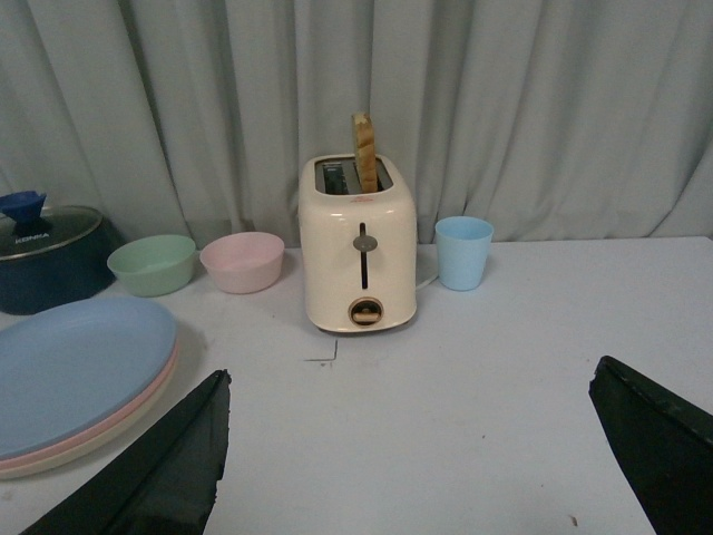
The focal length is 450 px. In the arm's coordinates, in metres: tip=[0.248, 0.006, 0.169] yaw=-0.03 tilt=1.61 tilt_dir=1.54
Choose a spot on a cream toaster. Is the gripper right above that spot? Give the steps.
Cream toaster: pixel (358, 234)
Going straight down, the gripper lands: below the picture
Offset right in the picture ≈ -0.013 m
Offset up in the picture ≈ 0.344 m
Picture right, in the arm's axes = (cos(yaw), sin(yaw)) = (cos(-0.03), sin(-0.03)) = (1.000, -0.030)
Picture up, in the arm's axes = (-sin(yaw), cos(yaw)) = (0.030, 1.000)
Move = offset right × picture right + offset up × picture up = -0.013 × (1.000, -0.030) + 0.344 × (0.030, 1.000) = (-0.003, 0.344) m
Goal = tip + move = (0.248, 0.006) + (-0.003, 0.344) = (0.245, 0.350) m
Distance to move = √((-0.003)² + 0.344²) = 0.344 m
Lined up (within 0.02 m)? 0.344 ≥ 0.02, so no
